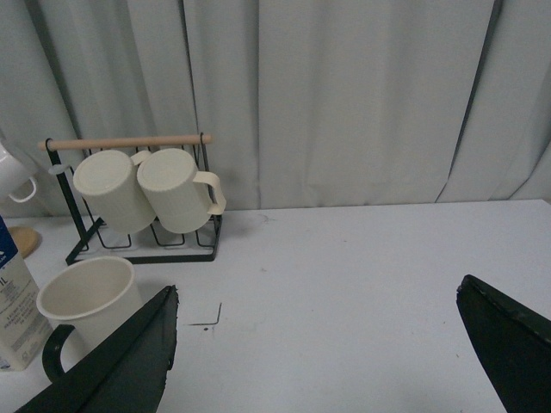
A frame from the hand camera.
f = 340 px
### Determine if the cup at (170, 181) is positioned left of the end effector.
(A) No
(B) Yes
(B) Yes

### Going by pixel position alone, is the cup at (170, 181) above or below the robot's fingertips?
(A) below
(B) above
(B) above

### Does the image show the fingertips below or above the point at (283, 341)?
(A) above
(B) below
(A) above

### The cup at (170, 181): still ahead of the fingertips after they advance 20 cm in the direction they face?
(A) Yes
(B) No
(A) Yes

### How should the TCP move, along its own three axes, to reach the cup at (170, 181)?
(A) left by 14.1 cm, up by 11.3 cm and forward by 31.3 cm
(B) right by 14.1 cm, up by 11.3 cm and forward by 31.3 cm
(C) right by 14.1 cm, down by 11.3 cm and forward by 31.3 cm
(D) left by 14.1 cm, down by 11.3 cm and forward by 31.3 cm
(D) left by 14.1 cm, down by 11.3 cm and forward by 31.3 cm

